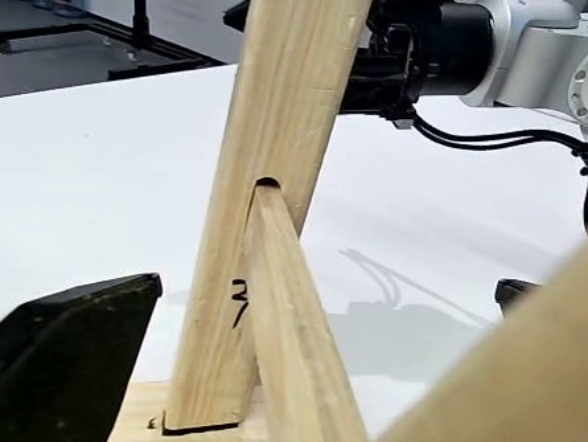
The point at <389, 72> is at a depth of 22 centimeters.
From where the picture was taken, the point at <390, 230> is about 42 centimeters away.
distance from the point at <390, 230> to the point at <274, 226> is roughly 32 centimeters
Looking through the camera, the point at <274, 226> is about 13 centimeters away.
From the viewpoint of this photo, the point at <352, 50> is 14 centimeters away.
The depth at the point at <110, 192> is 40 centimeters.
By my estimate, the point at <167, 383> is 24 centimeters from the camera.
